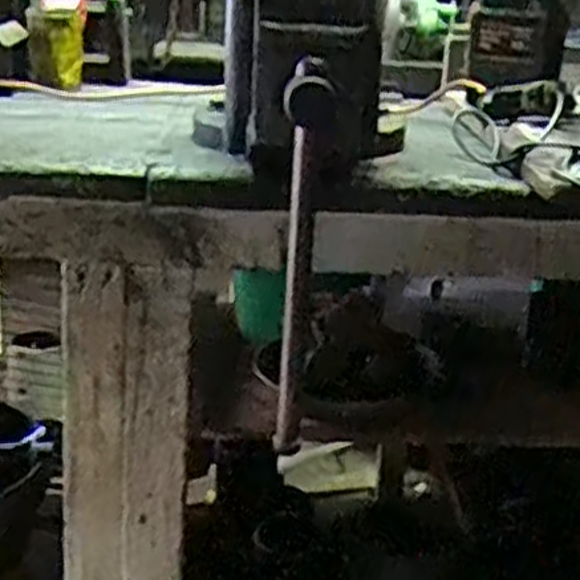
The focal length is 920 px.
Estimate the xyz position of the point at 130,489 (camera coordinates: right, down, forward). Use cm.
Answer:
(-18.0, 22.5, 105.2)

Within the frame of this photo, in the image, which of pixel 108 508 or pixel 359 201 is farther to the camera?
pixel 108 508

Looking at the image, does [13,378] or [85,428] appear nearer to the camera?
[85,428]

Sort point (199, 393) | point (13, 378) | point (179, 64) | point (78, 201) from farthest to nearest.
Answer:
point (179, 64), point (13, 378), point (199, 393), point (78, 201)

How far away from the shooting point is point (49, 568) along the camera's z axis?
120.5 centimetres

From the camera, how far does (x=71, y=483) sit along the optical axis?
105.7 cm

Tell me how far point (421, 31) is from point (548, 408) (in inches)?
28.45

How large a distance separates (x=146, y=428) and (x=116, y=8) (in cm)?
69.1

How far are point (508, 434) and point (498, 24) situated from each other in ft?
1.932

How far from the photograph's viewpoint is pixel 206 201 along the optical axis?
3.121 feet

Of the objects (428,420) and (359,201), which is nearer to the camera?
(359,201)

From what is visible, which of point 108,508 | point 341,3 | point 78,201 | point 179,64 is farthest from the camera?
point 179,64

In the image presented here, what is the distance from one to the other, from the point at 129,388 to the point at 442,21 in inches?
38.95

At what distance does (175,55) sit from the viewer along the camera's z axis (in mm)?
2002

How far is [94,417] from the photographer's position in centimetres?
102.4

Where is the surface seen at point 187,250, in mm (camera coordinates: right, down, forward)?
(-108, -42, 974)

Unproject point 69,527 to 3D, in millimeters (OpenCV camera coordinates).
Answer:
(-255, 274, 1077)

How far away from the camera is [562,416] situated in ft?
4.354

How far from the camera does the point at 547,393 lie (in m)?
1.314

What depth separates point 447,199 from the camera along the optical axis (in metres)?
0.947

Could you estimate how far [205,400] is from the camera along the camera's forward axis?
130.6 centimetres

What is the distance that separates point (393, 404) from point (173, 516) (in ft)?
1.448

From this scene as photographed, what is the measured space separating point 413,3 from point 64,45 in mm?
671
